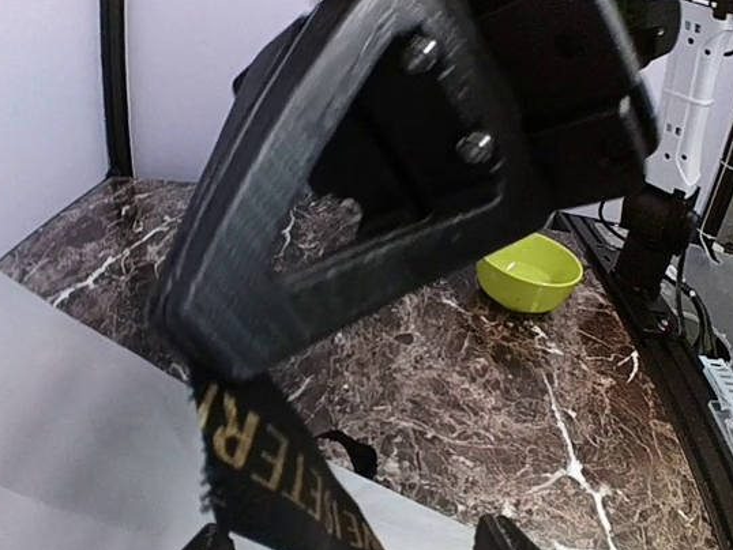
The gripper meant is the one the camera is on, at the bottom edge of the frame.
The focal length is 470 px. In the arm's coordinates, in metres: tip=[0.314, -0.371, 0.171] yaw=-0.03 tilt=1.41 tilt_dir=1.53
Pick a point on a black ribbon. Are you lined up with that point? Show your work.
Black ribbon: pixel (278, 473)
Going straight down, the gripper lands: below the image
Error right in the image ≈ -0.015 m
Error up in the image ≈ -0.005 m, after correcting for the viewing angle (in raw pixels, the point is above the landing spot)
Image right, in the arm's axes = (cos(yaw), sin(yaw)) = (cos(-0.03), sin(-0.03)) = (1.000, -0.030)
Image up, in the arm's axes = (-sin(yaw), cos(yaw)) = (0.030, 1.000)
Move = error right × image right + error up × image up = -0.015 × (1.000, -0.030) + (-0.005) × (0.030, 1.000) = (-0.015, -0.005) m
Goal = tip + move = (0.314, -0.371) + (-0.015, -0.005) = (0.299, -0.376) m
Distance to move = √((-0.015)² + (-0.005)²) = 0.016 m
Lined up (within 0.02 m)? 0.016 < 0.02, so yes
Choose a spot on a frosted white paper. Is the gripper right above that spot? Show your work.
Frosted white paper: pixel (45, 444)
Going straight down, the gripper lands: below the image
Error right in the image ≈ -0.116 m
Error up in the image ≈ 0.045 m
Image right, in the arm's axes = (cos(yaw), sin(yaw)) = (cos(-0.03), sin(-0.03)) = (1.000, -0.030)
Image up, in the arm's axes = (-sin(yaw), cos(yaw)) = (0.030, 1.000)
Move = error right × image right + error up × image up = -0.116 × (1.000, -0.030) + 0.045 × (0.030, 1.000) = (-0.115, 0.048) m
Goal = tip + move = (0.314, -0.371) + (-0.115, 0.048) = (0.199, -0.323) m
Distance to move = √((-0.115)² + 0.048²) = 0.125 m
Lined up (within 0.02 m)? 0.125 ≥ 0.02, so no
